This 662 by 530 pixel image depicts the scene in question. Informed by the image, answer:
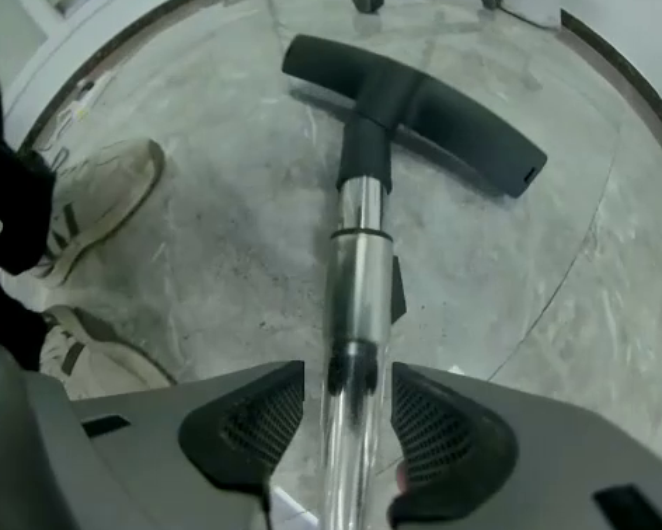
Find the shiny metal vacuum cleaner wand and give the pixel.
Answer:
[355, 264]

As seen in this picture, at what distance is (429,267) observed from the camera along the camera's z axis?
145mm

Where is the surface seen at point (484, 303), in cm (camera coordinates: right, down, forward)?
(11.3, 3.0, 13.4)

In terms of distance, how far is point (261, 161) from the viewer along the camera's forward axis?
16.6 centimetres

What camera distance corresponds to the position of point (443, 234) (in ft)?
0.489

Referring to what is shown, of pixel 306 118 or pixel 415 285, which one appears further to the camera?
pixel 306 118

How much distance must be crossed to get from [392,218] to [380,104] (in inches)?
3.35

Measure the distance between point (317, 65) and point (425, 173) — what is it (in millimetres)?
132

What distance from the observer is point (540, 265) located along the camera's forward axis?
132 mm

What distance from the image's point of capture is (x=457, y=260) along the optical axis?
5.65 inches

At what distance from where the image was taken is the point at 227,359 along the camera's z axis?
0.140m

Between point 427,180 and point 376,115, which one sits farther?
point 427,180

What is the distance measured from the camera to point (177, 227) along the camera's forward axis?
0.159 meters

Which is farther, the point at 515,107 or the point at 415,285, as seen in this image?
the point at 515,107

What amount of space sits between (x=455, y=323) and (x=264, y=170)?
0.191 meters

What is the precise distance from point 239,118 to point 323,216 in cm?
14.0

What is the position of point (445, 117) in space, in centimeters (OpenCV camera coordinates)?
(8.6, -11.2, 12.7)

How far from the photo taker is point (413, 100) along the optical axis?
0.419 feet
